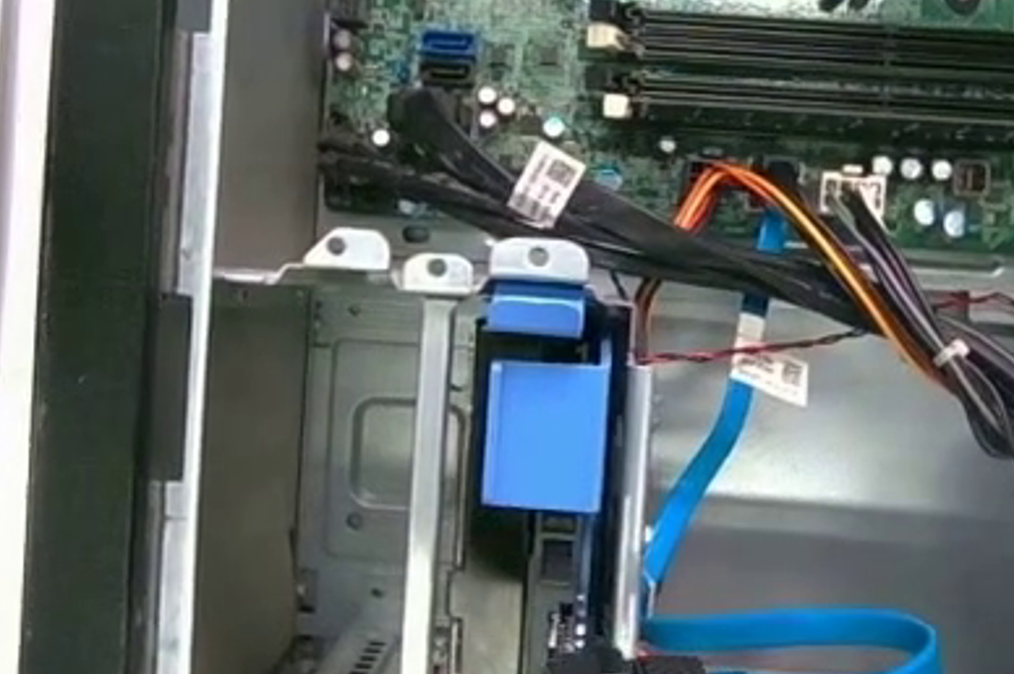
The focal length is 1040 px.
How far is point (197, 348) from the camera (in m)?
0.178
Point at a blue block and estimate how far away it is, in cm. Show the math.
Position in the image: (550, 408)
Opposite edges: (542, 511), (550, 363)
Size in pixels = √((550 − 542)² + (511 − 363)²) = 148 px
Physical size ≈ 2.7 cm
Distance from the camera = focal length × physical size / size in pixels = 1040 × 2.7 / 148 = 19.0 cm
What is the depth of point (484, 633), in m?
0.192
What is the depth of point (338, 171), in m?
0.298
